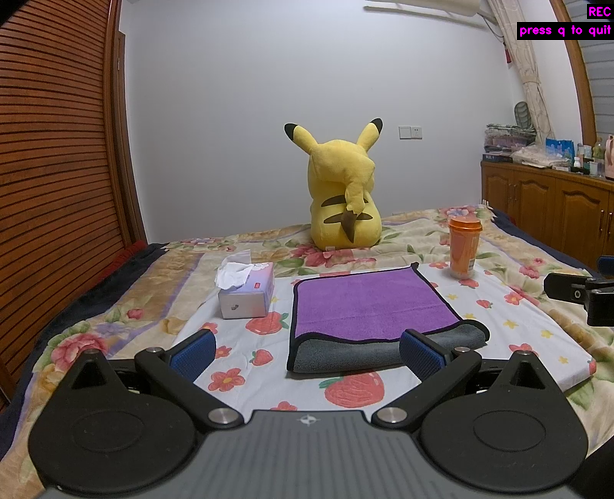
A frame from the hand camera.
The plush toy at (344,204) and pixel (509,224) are 75.6 cm apart.
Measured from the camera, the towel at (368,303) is 53.6 cm away.
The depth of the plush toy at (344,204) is 86.7 cm.
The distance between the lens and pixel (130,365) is 8.5 cm.
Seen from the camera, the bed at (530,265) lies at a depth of 64.8 cm.
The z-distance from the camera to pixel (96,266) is 69.4 cm.
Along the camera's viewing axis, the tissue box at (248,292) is 51.7 cm out.
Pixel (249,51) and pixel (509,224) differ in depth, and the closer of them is pixel (509,224).
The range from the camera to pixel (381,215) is 193.3 cm.
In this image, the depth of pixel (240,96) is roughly 159.1 cm.
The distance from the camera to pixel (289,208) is 187.7 cm.
